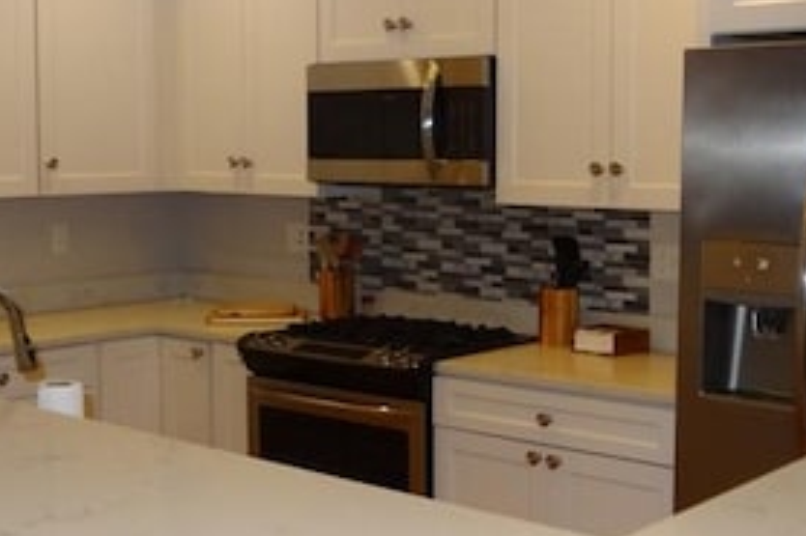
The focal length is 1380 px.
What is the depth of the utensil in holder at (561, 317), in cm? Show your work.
Endpoints: (560, 286), (557, 349)
True size ≈ 18.1 cm
Size in pixels = √((560 − 557)² + (349 − 286)²) = 63 px
Depth = focal length × true size ÷ size in pixels = 1380 × 18.1 ÷ 63 = 396.5 cm
